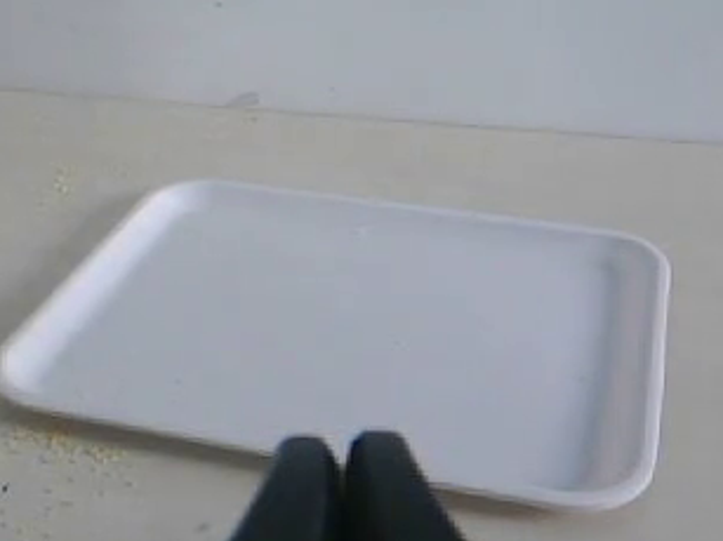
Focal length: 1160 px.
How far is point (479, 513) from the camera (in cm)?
41.2
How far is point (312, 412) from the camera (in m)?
0.461
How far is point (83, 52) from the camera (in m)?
0.741
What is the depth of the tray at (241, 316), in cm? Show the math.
True span ≈ 26.6 cm
Edges: (50, 298), (662, 379)
Span in the image = sqrt((662 - 50)^2 + (379 - 298)^2) = 617 px
Distance from the camera = focal length * true span / span in the image = 1160 * 26.6 / 617 = 50.0 cm
